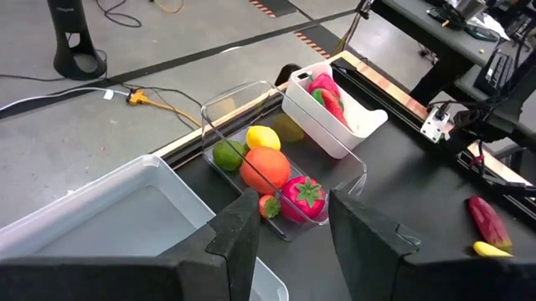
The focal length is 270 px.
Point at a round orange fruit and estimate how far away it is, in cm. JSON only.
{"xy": [269, 160], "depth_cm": 40.6}
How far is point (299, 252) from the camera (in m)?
0.409
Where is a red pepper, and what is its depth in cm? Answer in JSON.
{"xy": [322, 83], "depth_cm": 58.8}
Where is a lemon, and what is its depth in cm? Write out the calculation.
Pixel: (261, 136)
Edges: (246, 137), (278, 138)
Apparent size = √((278 - 246)² + (138 - 137)²) = 32 px
True size ≈ 5.5 cm
Depth = focal length × true size / apparent size = 270 × 5.5 / 32 = 46.4 cm
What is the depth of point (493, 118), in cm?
57.4
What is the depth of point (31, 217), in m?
0.274
